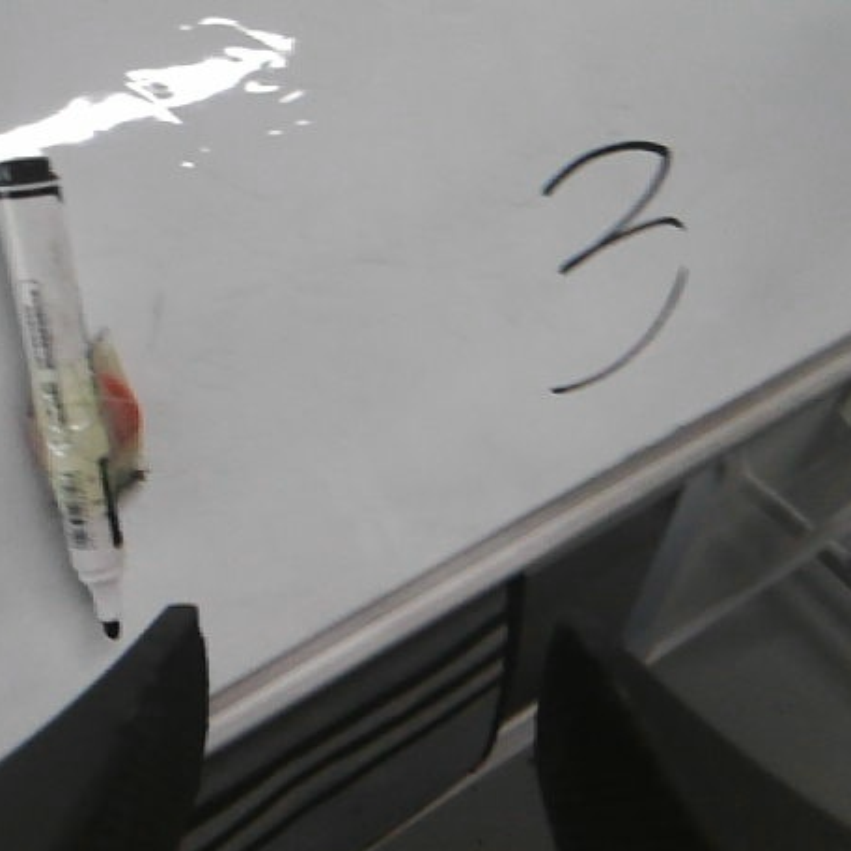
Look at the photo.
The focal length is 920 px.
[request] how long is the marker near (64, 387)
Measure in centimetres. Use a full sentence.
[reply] In real life, the marker near (64, 387) is about 13.8cm long.
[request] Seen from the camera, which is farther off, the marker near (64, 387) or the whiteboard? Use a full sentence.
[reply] Ranking the marker near (64, 387) and the whiteboard by depth, the farther comes out as the whiteboard.
